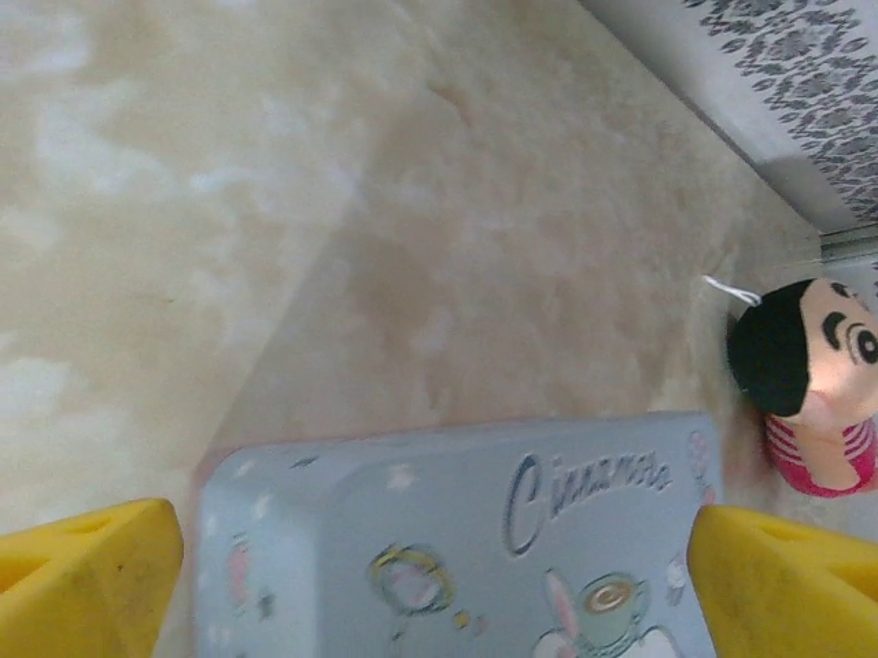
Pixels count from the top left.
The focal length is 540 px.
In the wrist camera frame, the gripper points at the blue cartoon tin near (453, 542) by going down.
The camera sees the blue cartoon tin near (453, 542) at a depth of 12 centimeters.
